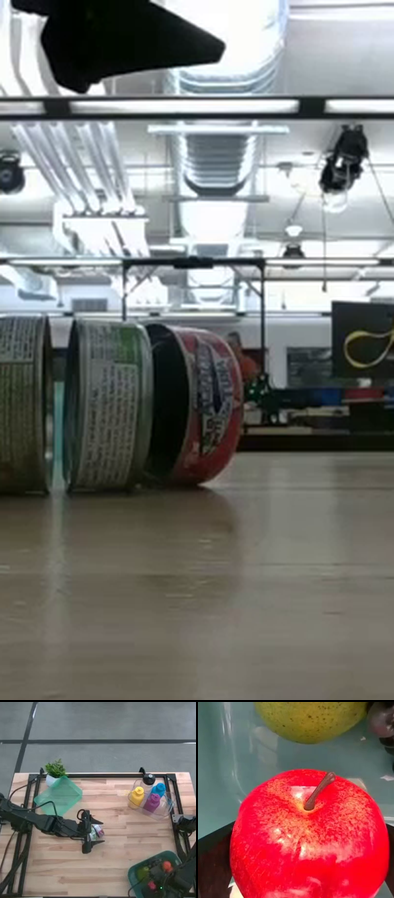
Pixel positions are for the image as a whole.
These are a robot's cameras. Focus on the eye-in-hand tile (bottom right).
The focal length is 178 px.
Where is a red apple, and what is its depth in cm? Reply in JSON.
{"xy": [310, 835], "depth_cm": 7.0}
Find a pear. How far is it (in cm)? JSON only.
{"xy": [308, 718], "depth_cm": 9.0}
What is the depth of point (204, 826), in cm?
14.7
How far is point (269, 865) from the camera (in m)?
0.068
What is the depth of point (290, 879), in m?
0.065
